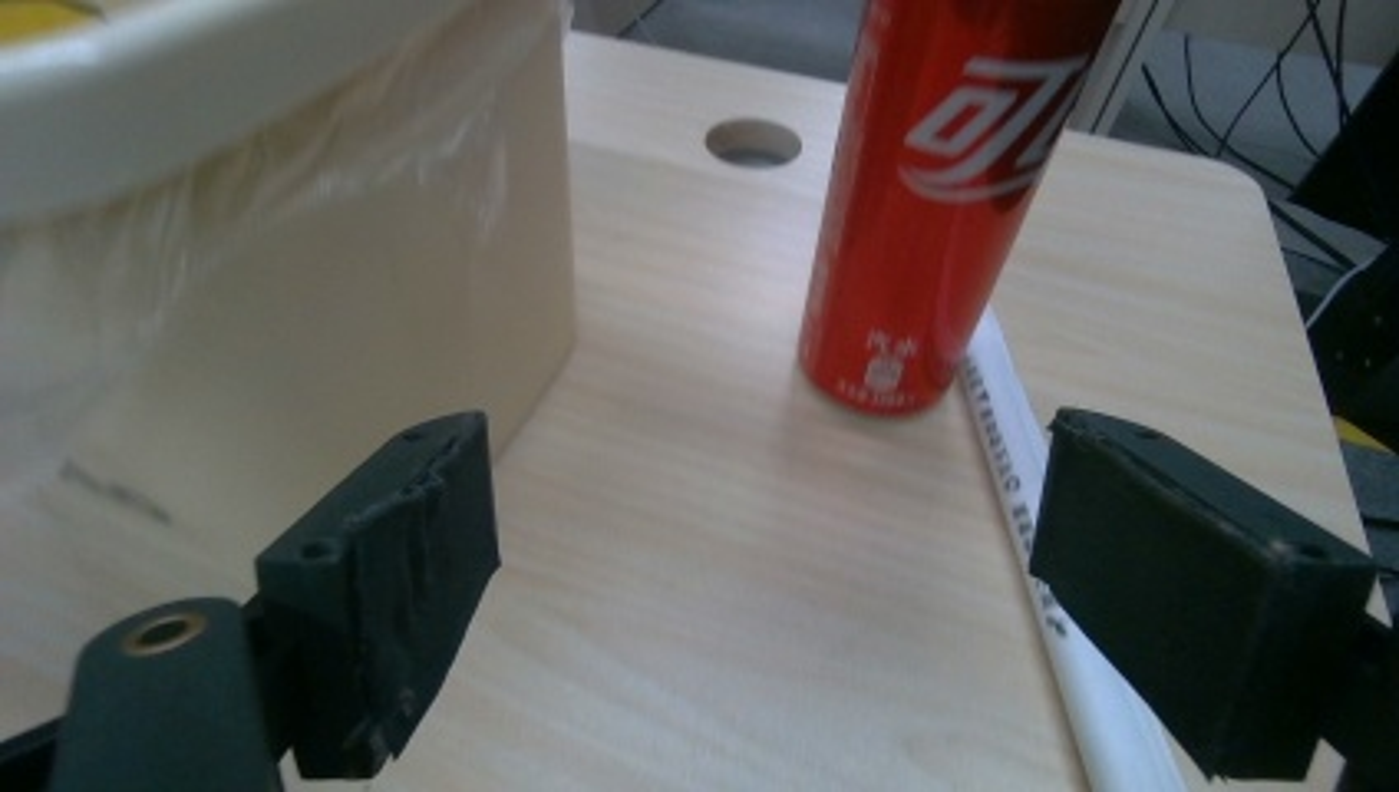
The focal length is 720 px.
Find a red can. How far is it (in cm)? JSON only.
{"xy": [968, 74], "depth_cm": 15.8}
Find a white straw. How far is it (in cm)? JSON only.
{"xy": [1133, 744], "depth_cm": 17.3}
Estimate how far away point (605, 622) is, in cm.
20.0
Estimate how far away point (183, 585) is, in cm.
20.3
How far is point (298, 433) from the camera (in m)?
0.151
